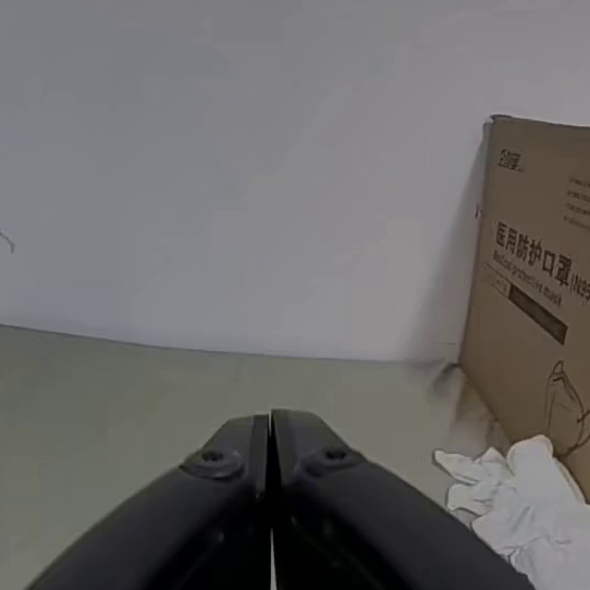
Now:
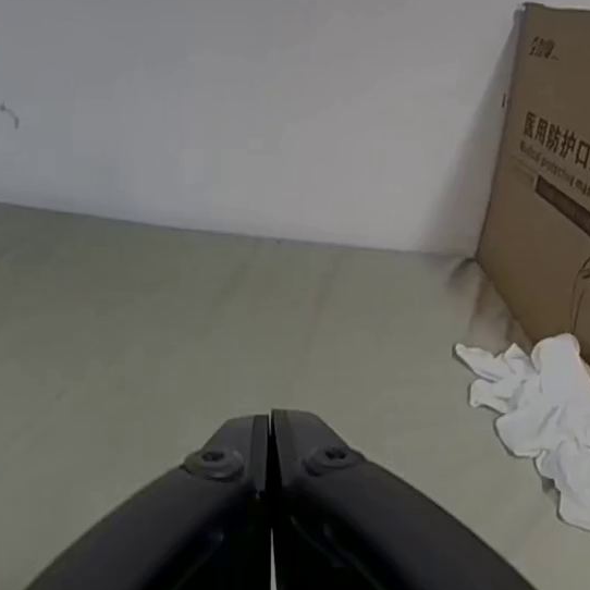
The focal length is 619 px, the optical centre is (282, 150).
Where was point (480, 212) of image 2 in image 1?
[461, 318]
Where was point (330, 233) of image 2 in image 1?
[316, 346]
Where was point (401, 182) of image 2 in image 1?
[382, 294]
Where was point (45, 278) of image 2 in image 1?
[43, 397]
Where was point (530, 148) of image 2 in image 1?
[502, 257]
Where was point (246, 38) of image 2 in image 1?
[228, 165]
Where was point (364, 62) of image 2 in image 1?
[341, 183]
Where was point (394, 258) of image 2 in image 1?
[379, 368]
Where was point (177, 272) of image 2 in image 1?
[169, 390]
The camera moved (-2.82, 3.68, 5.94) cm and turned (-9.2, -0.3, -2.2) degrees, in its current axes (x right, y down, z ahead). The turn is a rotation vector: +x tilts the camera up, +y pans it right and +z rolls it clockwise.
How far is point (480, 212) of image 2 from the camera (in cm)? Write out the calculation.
Match in image 1: (461, 318)
Lens distortion: too large to triangulate
Depth by eye: about 115.5 cm
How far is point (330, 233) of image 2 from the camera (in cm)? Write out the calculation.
Match in image 1: (316, 346)
Lens distortion: too large to triangulate
Depth by eye: about 115.7 cm
